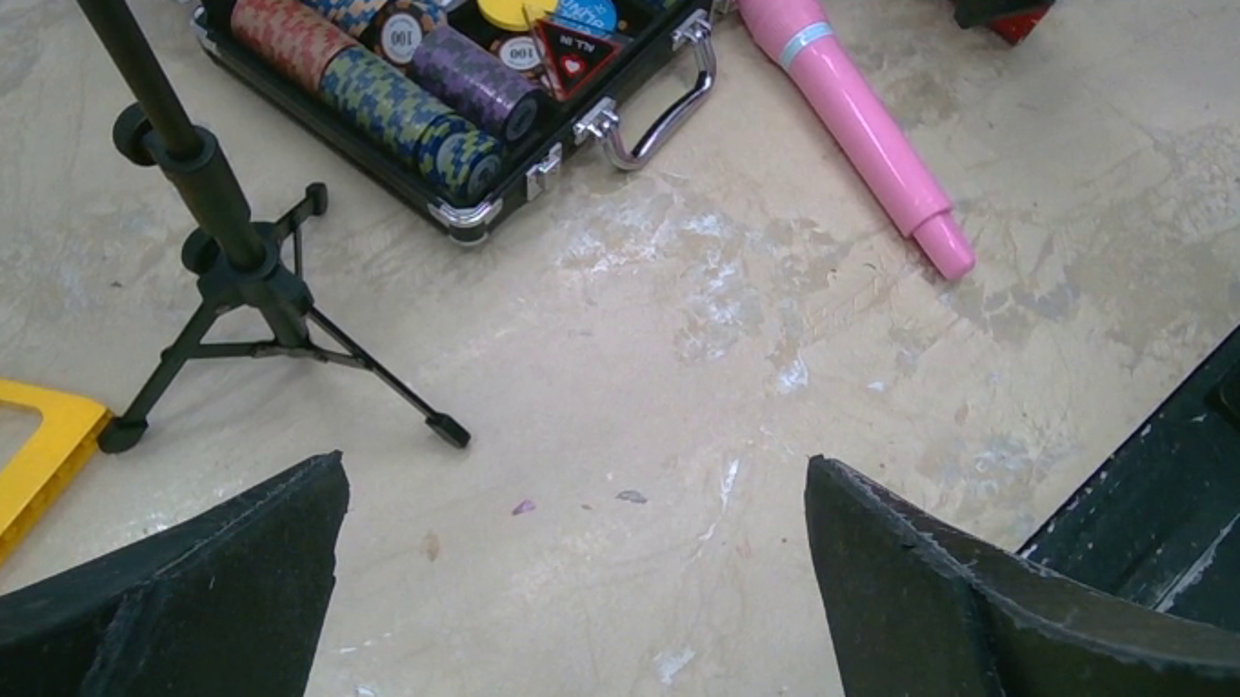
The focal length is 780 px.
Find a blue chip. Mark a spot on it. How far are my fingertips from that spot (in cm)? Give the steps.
Where the fingertips would meet: pixel (575, 472), depth ≈ 14.8 cm
Blue chip: pixel (586, 10), depth ≈ 49.0 cm
Ahead = object depth - fingertip depth = 49.0 - 14.8 = 34.2 cm
Right of the fingertips ≈ -1.2 cm
Down from the fingertips ≈ -23.4 cm
Distance = √(ahead² + right² + down²) = √(34.2² + (-1.2)² + (-23.4)²) = 41.5 cm
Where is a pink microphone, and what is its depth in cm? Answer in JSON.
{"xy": [784, 19], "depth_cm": 48.1}
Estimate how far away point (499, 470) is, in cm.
38.2
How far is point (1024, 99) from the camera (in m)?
0.531
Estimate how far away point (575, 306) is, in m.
0.423
